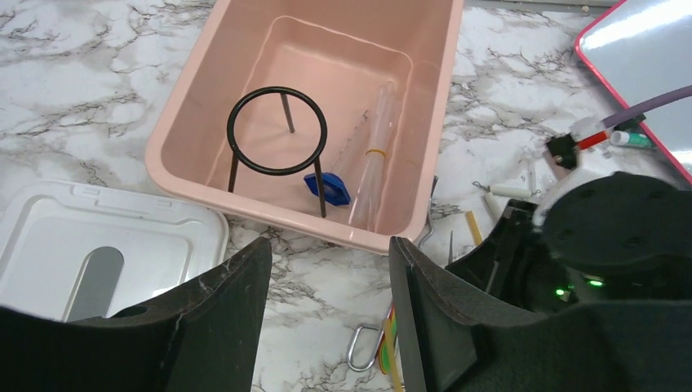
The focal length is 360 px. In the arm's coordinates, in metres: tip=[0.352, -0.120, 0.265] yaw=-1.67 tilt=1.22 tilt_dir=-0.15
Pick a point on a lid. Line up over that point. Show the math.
Lid: pixel (102, 245)
Spot straight below the gripper: (302, 295)
Gap right in the image ≈ -0.201 m
Gap up in the image ≈ 0.043 m
Image right, in the arm's axes = (cos(yaw), sin(yaw)) = (cos(-1.67), sin(-1.67)) = (-0.099, -0.995)
Image up, in the arm's axes = (-sin(yaw), cos(yaw)) = (0.995, -0.099)
Move = gap right × image right + gap up × image up = -0.201 × (-0.099, -0.995) + 0.043 × (0.995, -0.099) = (0.063, 0.196) m
New position = tip + move = (0.352, -0.120) + (0.063, 0.196) = (0.415, 0.076) m
Length of the move = √(0.063² + 0.196²) = 0.206 m
Already lined up (within 0.02 m)? 0.206 ≥ 0.02, so no
